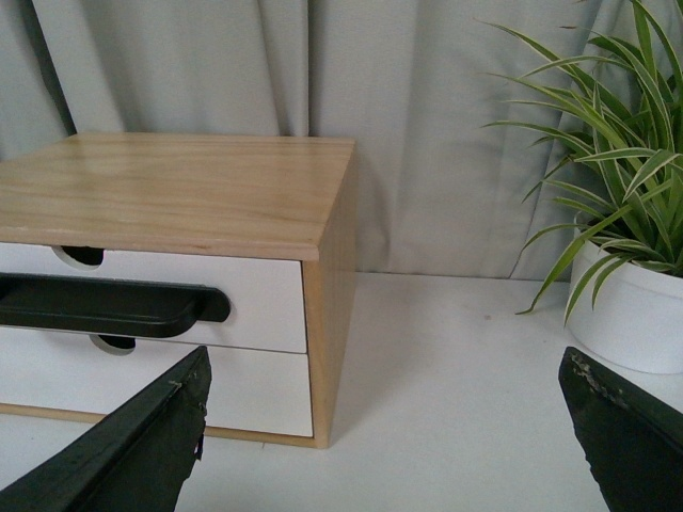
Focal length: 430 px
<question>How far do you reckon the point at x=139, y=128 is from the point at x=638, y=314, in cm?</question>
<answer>Just about 61.5 cm.</answer>
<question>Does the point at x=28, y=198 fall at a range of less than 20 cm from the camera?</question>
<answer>No.</answer>
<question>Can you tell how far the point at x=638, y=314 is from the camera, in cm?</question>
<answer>41.9 cm from the camera.</answer>
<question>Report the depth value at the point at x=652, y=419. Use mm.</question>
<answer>73 mm.</answer>
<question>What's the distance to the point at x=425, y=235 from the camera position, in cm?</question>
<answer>Looks like 58.5 cm.</answer>
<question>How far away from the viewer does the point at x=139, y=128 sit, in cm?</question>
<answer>Approximately 54.6 cm.</answer>
